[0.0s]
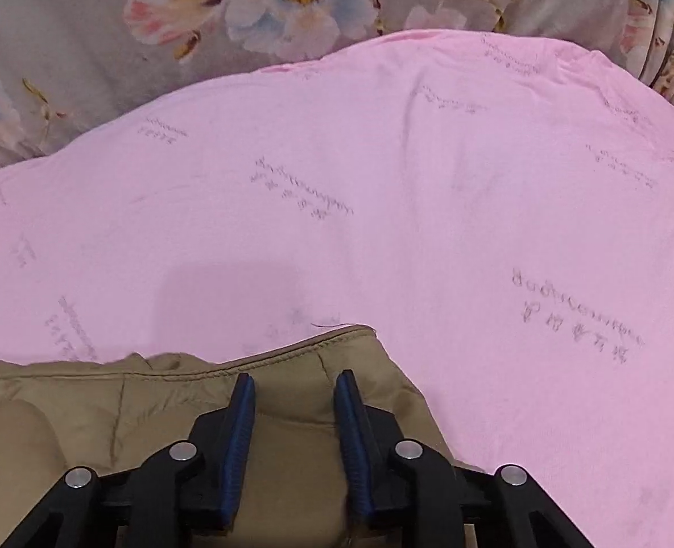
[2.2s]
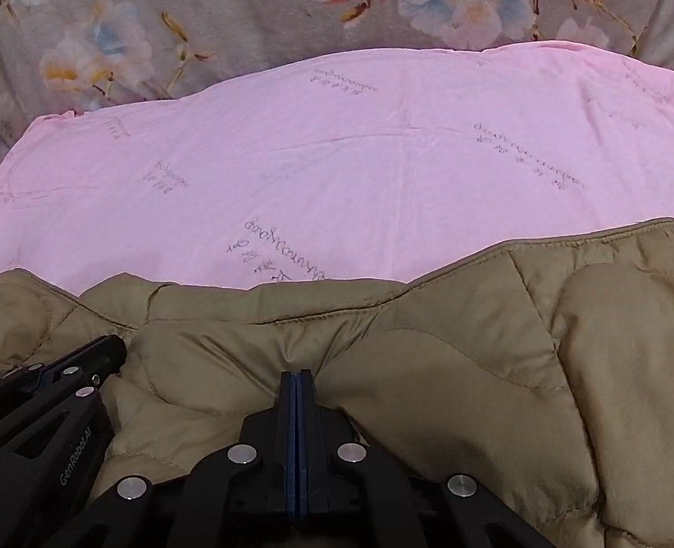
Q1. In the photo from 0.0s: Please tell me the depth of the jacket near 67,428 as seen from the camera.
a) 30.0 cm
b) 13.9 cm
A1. b)

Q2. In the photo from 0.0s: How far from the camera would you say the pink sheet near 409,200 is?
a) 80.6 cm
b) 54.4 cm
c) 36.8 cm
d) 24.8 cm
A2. d)

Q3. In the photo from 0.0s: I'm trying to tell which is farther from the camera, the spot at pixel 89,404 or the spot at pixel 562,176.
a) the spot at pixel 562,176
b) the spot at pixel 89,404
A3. a)

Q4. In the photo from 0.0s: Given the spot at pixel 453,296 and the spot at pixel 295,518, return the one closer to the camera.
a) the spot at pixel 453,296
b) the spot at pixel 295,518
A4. b)

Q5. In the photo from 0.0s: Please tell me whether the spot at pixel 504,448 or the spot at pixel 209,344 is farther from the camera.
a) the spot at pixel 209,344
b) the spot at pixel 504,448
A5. a)

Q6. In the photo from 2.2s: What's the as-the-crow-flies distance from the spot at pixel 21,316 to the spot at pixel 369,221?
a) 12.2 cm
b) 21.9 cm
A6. b)

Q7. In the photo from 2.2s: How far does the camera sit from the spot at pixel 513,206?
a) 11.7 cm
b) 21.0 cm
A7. b)

